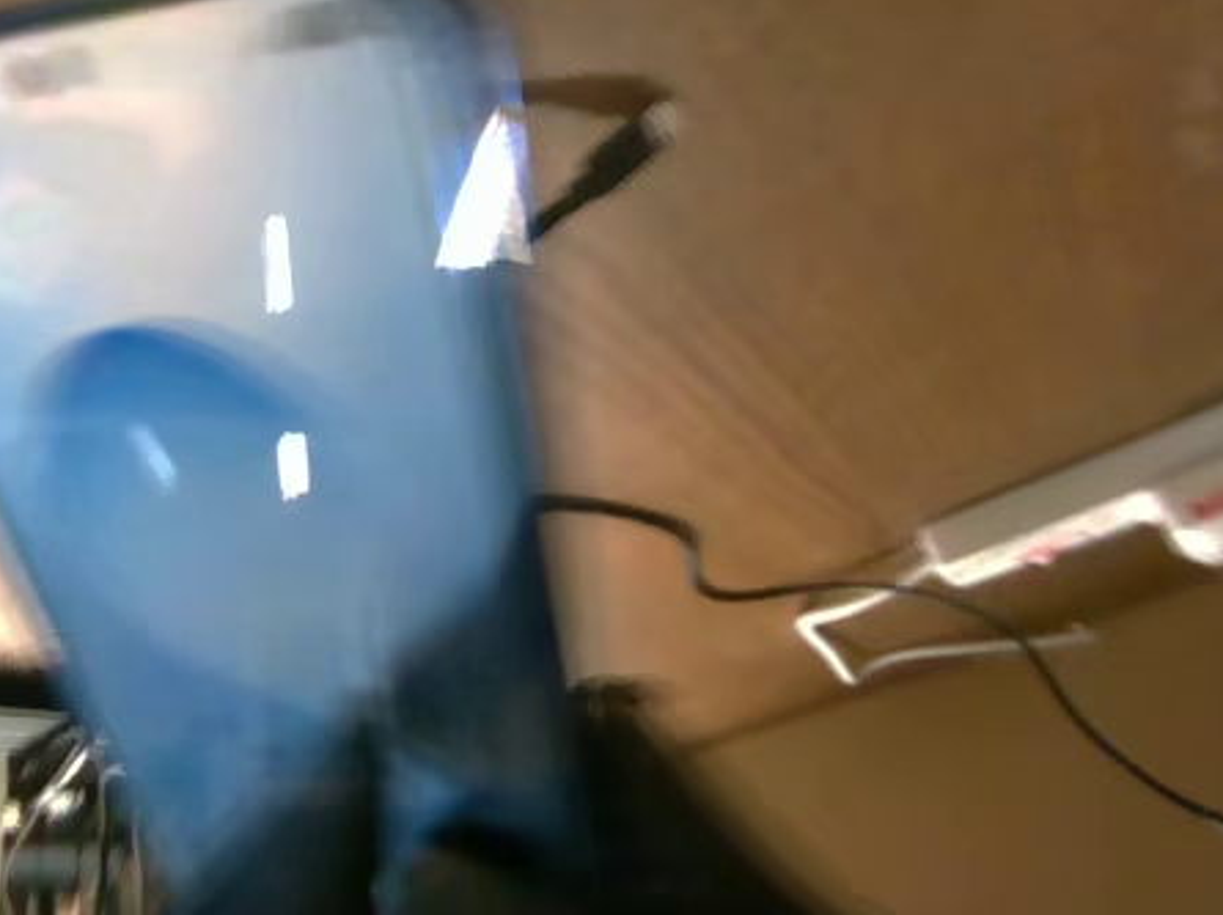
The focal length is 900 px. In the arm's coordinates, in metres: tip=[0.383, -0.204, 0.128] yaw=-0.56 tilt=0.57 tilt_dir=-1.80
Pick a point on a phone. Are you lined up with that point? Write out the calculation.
Phone: pixel (166, 182)
Going straight down, the gripper lands at: (355, 4)
Offset right in the picture ≈ -0.021 m
Offset up in the picture ≈ 0.045 m (measured in the arm's xy plane; from this camera angle, the point appears below the landing spot)
Picture right, in the arm's axes = (cos(yaw), sin(yaw)) = (cos(-0.56), sin(-0.56)) = (0.847, -0.531)
Picture up, in the arm's axes = (-sin(yaw), cos(yaw)) = (0.531, 0.847)
Move = offset right × picture right + offset up × picture up = -0.021 × (0.847, -0.531) + 0.045 × (0.531, 0.847) = (0.006, 0.049) m
Target = tip + move = (0.383, -0.204) + (0.006, 0.049) = (0.389, -0.155) m
Length of the move = √(0.006² + 0.049²) = 0.049 m
Lined up (within 0.02 m)? 0.049 ≥ 0.02, so no
